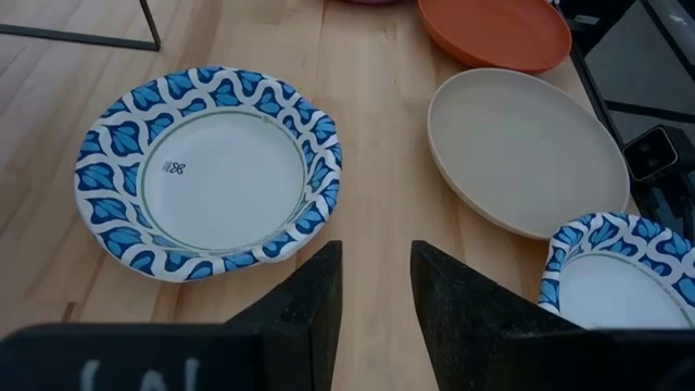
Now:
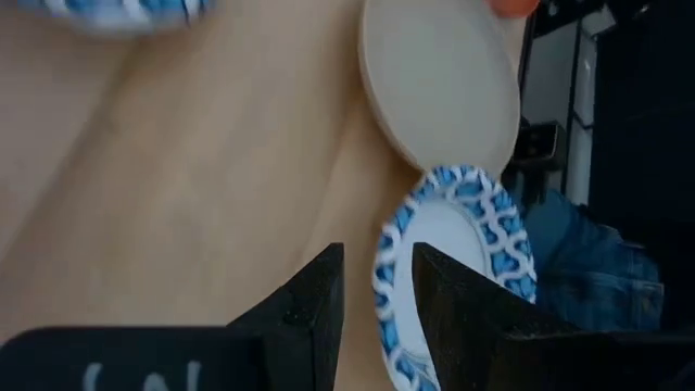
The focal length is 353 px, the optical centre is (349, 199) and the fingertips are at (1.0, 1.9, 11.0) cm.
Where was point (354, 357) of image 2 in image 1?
out of view
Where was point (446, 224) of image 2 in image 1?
[600, 274]
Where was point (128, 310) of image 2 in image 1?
out of view
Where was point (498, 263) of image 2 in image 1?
[687, 290]
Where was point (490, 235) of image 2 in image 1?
[657, 266]
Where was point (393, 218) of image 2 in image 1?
[542, 297]
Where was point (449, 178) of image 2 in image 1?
[574, 235]
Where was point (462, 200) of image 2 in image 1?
[601, 246]
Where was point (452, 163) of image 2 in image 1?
[569, 221]
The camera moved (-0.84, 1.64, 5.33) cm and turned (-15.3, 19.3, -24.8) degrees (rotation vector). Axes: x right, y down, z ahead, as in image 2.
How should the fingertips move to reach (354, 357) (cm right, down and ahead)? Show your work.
Match in image 1: out of view, so can't triangulate
Depth by eye ≈ 24.9 cm
Right of the camera ≈ 0.3 cm
Down from the camera ≈ 11.3 cm
Offset = (right, down, depth) - fingertips = (0.3, 11.3, 24.9) - (1.0, 1.9, 11.0) = (-0.7, 9.4, 13.9) cm
Between the fingers? no
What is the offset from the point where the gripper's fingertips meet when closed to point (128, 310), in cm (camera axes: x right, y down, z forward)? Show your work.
Match in image 1: out of view, so can't triangulate
Depth by eye ≈ 17.4 cm
Right of the camera ≈ -11.1 cm
Down from the camera ≈ 5.5 cm
Offset = (right, down, depth) - fingertips = (-11.1, 5.5, 17.4) - (1.0, 1.9, 11.0) = (-12.1, 3.6, 6.4) cm
Between the fingers? no
